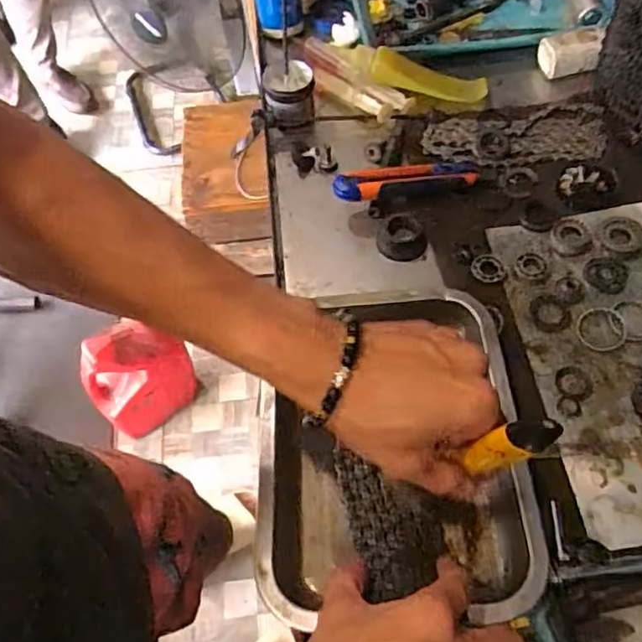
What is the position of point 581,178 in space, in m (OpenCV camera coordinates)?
(0.255, -0.140, 0.605)

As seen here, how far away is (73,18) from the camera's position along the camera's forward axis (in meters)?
2.385

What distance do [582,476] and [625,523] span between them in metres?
0.042

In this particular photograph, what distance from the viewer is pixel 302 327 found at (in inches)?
12.92

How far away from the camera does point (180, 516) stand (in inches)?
24.74

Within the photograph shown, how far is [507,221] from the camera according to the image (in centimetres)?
59.9

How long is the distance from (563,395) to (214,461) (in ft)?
3.487

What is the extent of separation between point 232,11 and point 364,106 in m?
1.308

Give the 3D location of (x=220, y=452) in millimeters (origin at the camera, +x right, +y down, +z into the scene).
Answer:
(-233, 306, 1441)

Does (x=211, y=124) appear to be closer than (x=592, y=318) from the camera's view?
No

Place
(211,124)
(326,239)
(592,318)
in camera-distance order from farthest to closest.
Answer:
(211,124)
(326,239)
(592,318)

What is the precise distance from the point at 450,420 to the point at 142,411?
47.88 inches

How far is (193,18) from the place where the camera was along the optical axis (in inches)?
73.14

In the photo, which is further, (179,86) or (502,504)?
(179,86)

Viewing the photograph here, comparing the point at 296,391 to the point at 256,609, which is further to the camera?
the point at 256,609

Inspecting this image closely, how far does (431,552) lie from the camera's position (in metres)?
0.420

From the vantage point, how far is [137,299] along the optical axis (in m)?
0.317

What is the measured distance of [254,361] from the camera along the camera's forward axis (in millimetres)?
323

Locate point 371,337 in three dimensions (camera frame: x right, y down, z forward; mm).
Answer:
(28, 9, 343)

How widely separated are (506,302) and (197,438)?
1072mm

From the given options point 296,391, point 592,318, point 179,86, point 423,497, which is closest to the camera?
point 296,391

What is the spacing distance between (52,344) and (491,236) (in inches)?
54.30

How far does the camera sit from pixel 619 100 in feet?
2.015
